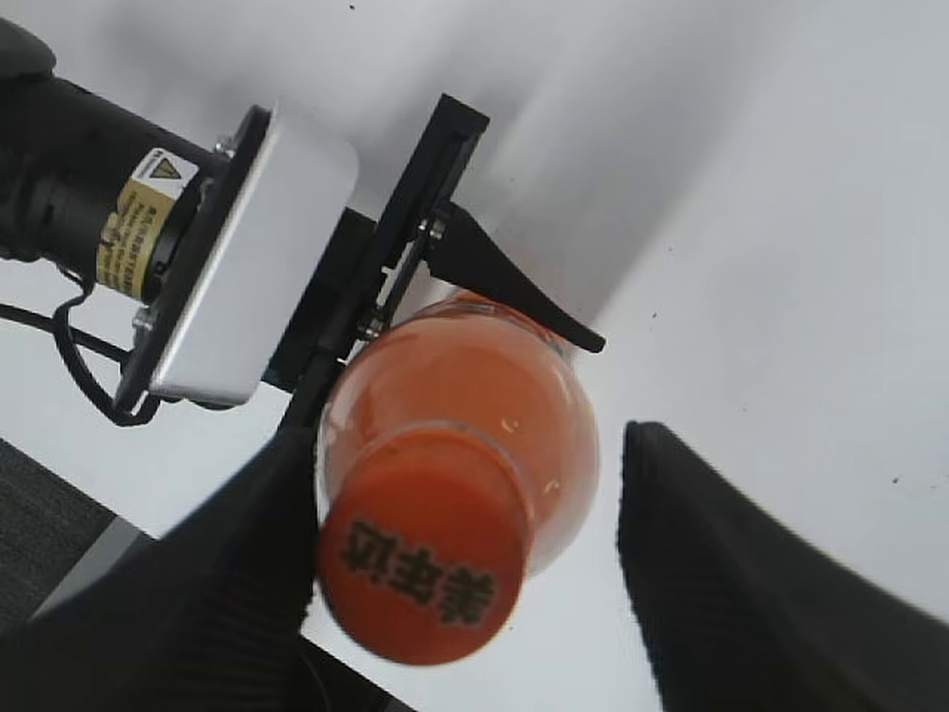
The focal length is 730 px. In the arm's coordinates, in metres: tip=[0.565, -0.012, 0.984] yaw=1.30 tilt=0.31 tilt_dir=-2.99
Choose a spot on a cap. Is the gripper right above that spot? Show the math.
Cap: pixel (423, 565)
Spot straight below the gripper: (470, 482)
Gap right in the picture ≈ -0.005 m
Gap up in the picture ≈ -0.004 m
Picture right, in the arm's axes = (cos(yaw), sin(yaw)) = (cos(1.30), sin(1.30)) = (0.267, 0.964)
Picture up, in the arm's axes = (-sin(yaw), cos(yaw)) = (-0.964, 0.267)
Move = gap right × picture right + gap up × picture up = -0.005 × (0.267, 0.964) + (-0.004) × (-0.964, 0.267) = (0.003, -0.006) m
New position = tip + move = (0.565, -0.012) + (0.003, -0.006) = (0.568, -0.018) m
Distance to move = √(0.003² + (-0.006)²) = 0.007 m
Lined up (within 0.02 m)? 0.007 < 0.02, so yes
